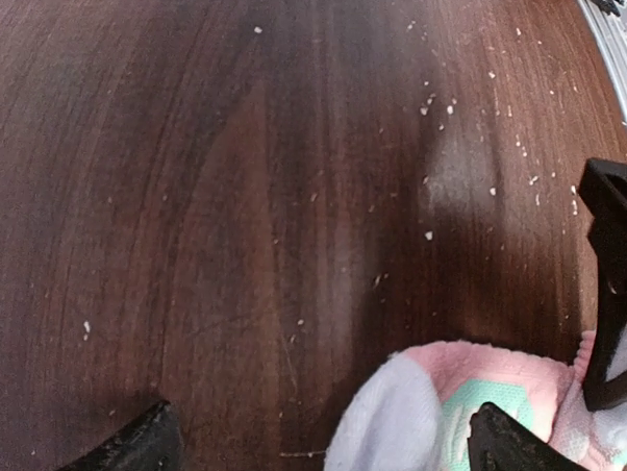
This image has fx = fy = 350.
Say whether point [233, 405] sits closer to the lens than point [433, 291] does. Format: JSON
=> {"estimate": true}
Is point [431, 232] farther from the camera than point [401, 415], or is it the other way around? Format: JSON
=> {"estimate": "point [431, 232]"}
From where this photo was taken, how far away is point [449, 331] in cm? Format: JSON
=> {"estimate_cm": 12.2}
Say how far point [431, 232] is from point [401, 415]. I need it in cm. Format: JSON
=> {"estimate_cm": 6.8}
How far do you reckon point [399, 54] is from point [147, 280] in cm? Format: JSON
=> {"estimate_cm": 14.0}
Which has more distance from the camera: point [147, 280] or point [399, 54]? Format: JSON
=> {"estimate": "point [399, 54]"}
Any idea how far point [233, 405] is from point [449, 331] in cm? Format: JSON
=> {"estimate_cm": 8.2}
